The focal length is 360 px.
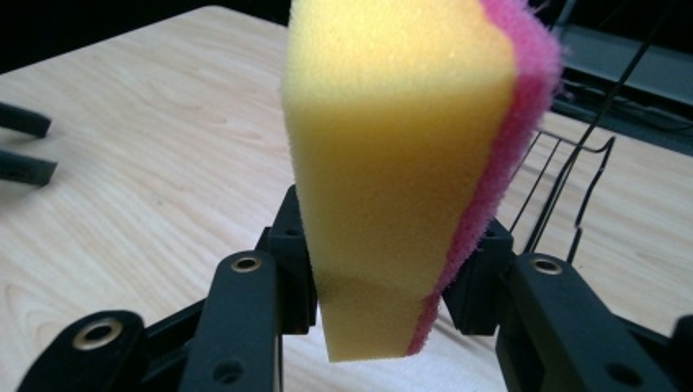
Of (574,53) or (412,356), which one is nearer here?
(412,356)

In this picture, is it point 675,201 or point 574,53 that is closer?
point 675,201

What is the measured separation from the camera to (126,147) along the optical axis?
1.136ft

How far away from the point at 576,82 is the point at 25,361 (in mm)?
1746

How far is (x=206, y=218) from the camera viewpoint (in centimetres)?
28.6

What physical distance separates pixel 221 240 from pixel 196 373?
9.32 inches

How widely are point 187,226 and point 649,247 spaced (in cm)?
36.6

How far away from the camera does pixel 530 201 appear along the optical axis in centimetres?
31.2

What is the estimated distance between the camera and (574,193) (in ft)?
1.044

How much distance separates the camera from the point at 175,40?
0.522 m

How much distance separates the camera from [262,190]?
0.310 metres

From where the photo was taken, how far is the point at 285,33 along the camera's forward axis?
1.800 feet

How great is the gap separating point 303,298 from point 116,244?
0.249 m

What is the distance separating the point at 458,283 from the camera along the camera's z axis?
0.274 ft

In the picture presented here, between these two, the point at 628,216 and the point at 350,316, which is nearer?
the point at 350,316

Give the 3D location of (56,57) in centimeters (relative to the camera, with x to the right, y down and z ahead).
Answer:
(-38.9, -18.5, 47.3)

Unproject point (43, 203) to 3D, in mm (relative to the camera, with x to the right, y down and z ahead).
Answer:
(-252, 6, 293)
